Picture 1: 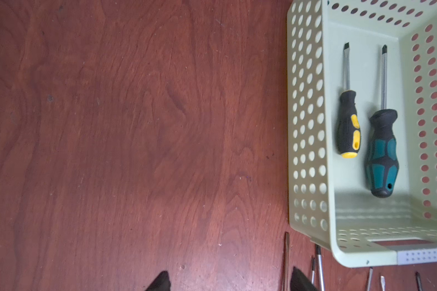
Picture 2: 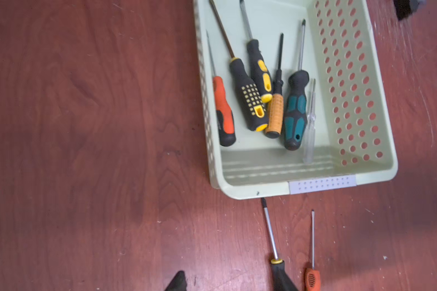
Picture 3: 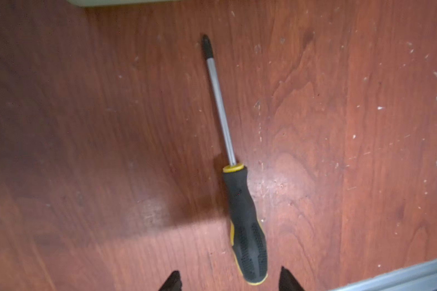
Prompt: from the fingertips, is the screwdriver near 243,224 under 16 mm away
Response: no

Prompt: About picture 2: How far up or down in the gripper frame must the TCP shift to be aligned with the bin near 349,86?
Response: Roughly 69 mm up.

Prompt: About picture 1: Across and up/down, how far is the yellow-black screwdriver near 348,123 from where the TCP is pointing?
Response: 148 mm to the right and 32 mm up to line up with the yellow-black screwdriver near 348,123.

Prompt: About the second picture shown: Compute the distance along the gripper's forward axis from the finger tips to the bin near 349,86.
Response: The bin near 349,86: 220 mm.

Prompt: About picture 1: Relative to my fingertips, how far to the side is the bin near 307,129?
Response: 79 mm to the right or so.

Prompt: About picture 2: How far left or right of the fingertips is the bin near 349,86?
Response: About 169 mm to the right.

